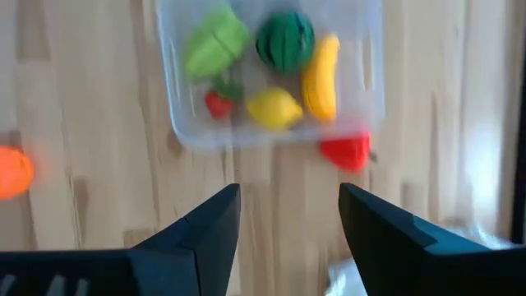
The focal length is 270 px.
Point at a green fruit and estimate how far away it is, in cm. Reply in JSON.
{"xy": [285, 40], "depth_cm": 26.5}
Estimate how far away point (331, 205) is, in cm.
35.3
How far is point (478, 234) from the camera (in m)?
0.396
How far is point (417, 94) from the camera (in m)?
0.362
